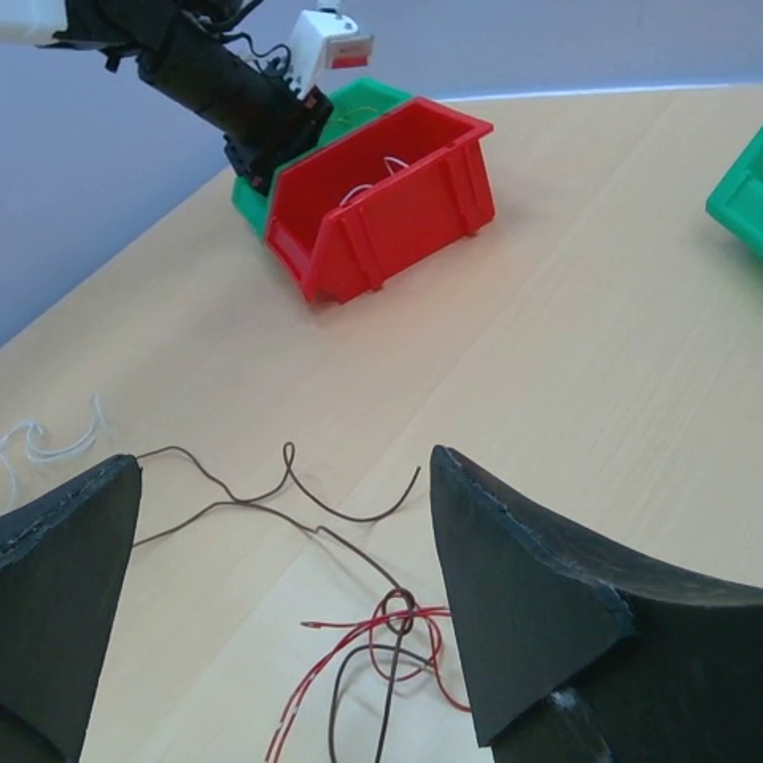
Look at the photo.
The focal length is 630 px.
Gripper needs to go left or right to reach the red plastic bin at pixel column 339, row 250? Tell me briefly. Right!
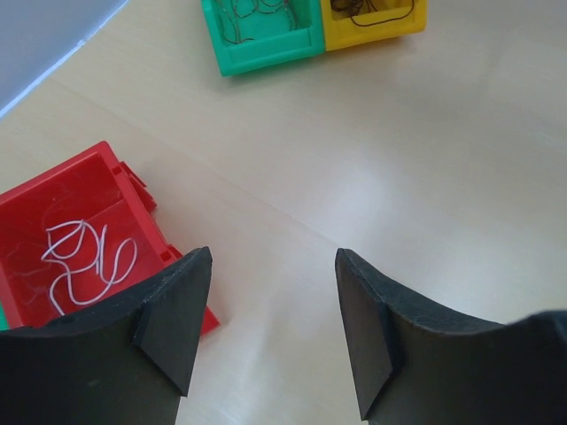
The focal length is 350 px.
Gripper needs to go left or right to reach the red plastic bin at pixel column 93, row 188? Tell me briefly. Left!
